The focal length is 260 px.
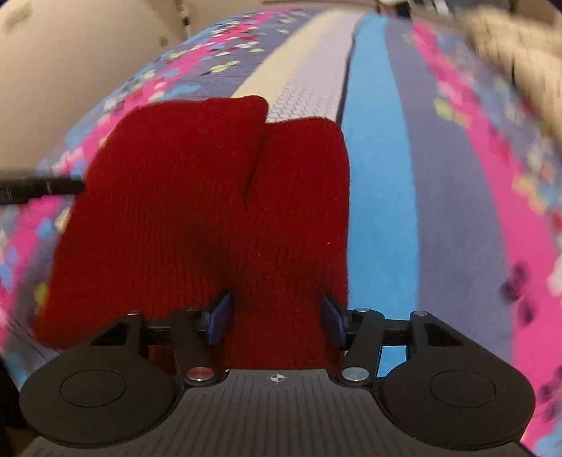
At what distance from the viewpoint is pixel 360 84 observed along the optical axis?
0.43 meters

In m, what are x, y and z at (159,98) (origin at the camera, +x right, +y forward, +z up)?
(-0.259, 0.476, 0.296)

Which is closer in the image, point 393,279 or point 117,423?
point 117,423

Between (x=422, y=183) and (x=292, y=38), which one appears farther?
(x=292, y=38)

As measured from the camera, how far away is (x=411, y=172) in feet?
0.92

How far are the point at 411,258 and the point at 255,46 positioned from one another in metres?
0.73

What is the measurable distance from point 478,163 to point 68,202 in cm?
61.5

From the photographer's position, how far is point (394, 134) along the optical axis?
32.4cm

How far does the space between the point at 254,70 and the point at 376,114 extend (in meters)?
0.31

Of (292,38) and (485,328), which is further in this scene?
(292,38)

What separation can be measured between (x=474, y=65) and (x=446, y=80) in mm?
377

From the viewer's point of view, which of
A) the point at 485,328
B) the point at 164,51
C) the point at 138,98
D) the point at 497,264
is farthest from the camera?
the point at 164,51

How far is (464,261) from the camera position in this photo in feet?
0.69

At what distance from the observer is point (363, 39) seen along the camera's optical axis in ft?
2.10

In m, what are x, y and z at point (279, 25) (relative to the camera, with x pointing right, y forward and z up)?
(0.003, 0.797, 0.824)

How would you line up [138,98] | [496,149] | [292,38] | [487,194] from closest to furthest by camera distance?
[487,194] < [496,149] < [138,98] < [292,38]

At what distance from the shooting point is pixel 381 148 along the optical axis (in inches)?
12.06

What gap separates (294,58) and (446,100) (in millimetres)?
362

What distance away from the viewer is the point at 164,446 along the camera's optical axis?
3.3 centimetres

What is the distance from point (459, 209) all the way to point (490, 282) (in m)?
0.09

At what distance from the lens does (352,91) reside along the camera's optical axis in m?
0.41

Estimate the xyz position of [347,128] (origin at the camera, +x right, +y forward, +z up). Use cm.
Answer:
(9.6, 33.8, 14.8)

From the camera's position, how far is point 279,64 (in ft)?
1.67
